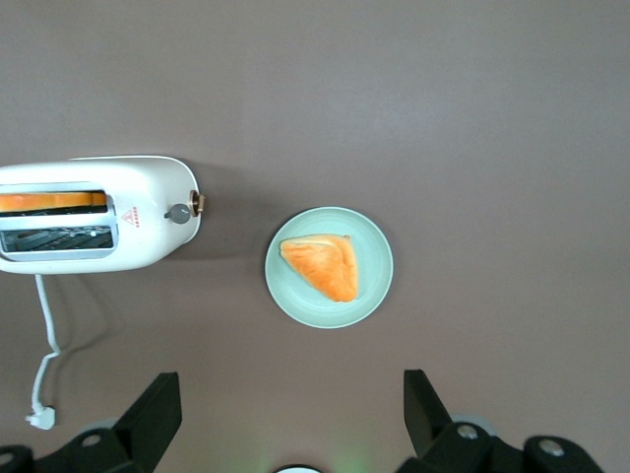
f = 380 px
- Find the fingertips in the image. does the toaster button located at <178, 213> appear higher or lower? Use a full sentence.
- The toaster button located at <178, 213> is higher in the image.
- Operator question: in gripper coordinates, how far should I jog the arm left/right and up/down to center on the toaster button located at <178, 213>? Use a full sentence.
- The sideways and vertical offset from the gripper's axis to the toaster button located at <178, 213> is 15.7 centimeters to the left and 4.4 centimeters up.
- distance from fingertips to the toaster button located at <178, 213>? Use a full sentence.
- Right now, the toaster button located at <178, 213> is 33.9 centimeters from the gripper tips.
